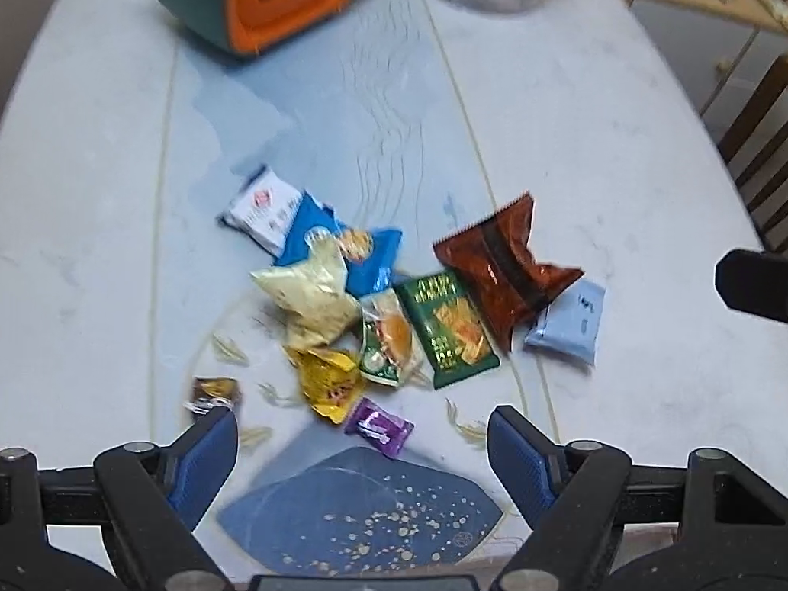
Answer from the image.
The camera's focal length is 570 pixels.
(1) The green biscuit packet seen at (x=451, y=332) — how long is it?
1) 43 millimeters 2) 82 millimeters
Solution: 2) 82 millimeters
